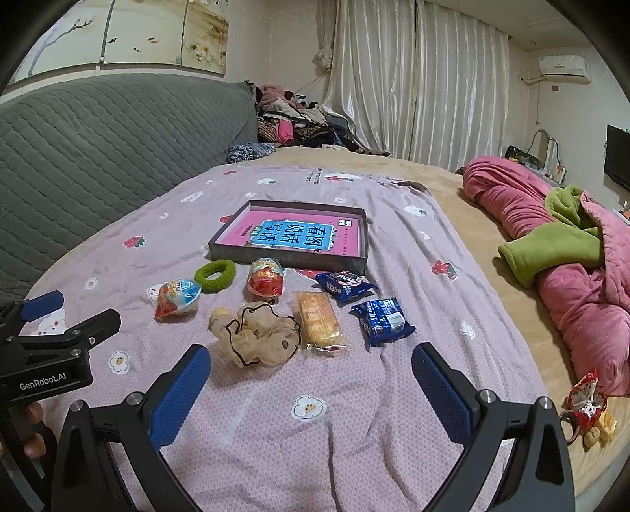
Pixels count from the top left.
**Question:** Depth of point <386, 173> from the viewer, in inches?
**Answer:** 42.8 inches

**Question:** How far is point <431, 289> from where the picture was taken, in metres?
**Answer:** 0.378 metres

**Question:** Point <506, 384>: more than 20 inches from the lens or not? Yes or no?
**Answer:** no

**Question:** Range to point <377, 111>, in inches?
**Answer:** 85.3 inches

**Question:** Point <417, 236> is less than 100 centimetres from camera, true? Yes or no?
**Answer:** yes

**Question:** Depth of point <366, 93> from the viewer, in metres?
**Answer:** 2.057 metres

